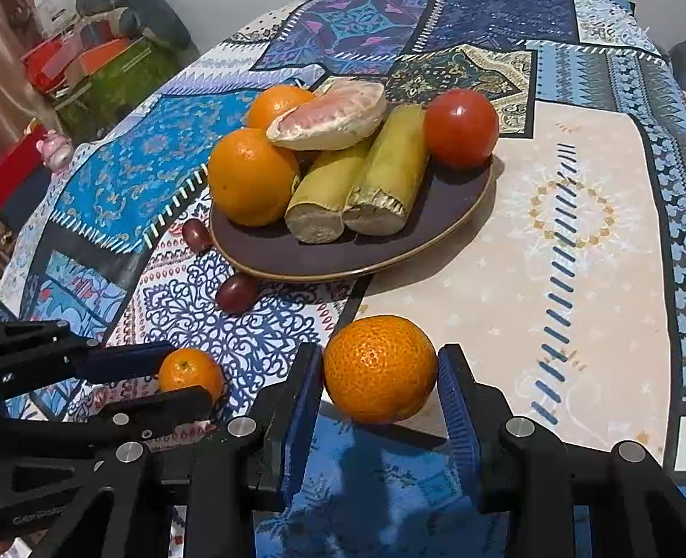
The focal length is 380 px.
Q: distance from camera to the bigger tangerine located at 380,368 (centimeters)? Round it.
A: 11 cm
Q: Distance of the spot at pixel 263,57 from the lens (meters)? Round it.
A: 0.45 m
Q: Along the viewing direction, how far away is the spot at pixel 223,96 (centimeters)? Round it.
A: 43 cm
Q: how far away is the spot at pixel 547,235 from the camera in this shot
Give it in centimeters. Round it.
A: 19 cm
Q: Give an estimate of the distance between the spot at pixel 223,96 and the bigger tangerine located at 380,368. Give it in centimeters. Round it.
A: 45 cm
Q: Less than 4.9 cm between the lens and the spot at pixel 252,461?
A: no
